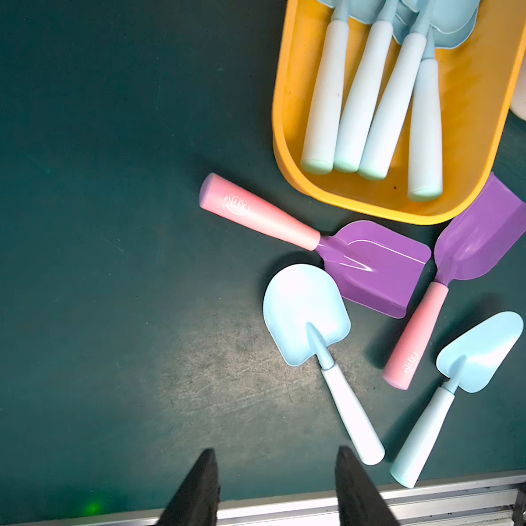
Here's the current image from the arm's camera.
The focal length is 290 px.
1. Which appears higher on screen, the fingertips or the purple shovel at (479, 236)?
The purple shovel at (479, 236).
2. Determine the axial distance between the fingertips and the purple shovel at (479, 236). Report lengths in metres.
0.214
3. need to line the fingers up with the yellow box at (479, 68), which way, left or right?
right
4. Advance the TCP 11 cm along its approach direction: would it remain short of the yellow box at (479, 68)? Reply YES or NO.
YES.
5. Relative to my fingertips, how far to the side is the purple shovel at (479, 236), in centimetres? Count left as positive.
-19.9
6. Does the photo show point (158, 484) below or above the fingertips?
Below.
